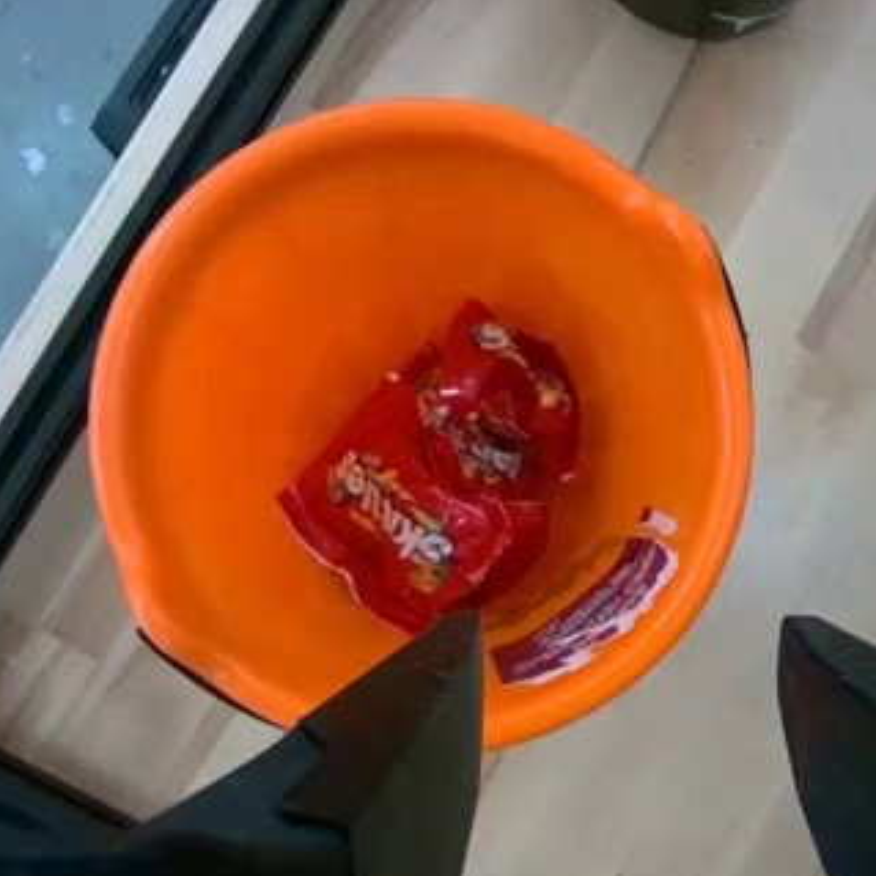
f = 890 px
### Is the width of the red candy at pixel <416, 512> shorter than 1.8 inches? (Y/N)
N

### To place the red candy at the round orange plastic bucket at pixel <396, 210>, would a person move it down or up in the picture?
up

